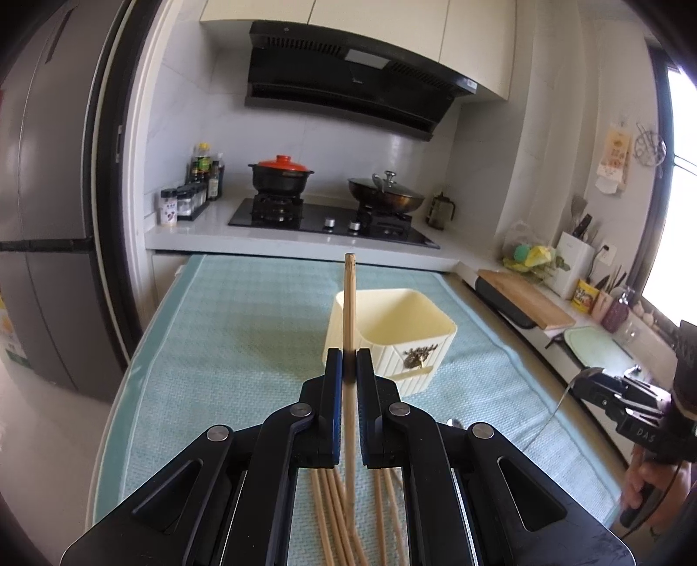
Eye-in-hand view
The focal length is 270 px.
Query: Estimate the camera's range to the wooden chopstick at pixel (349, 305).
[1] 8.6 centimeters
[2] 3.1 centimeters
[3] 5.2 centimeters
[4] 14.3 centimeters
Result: [4]
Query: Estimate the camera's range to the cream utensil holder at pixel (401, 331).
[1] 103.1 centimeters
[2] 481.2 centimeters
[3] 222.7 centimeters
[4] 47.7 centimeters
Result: [4]
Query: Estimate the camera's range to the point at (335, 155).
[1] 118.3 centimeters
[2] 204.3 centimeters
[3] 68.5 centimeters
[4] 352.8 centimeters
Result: [1]
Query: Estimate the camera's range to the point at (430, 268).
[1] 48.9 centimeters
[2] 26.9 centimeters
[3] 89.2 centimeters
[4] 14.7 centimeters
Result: [3]
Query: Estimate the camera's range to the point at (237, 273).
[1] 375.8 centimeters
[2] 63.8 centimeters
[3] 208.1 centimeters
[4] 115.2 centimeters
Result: [2]
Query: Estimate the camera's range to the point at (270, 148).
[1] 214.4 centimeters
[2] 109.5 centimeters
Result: [2]
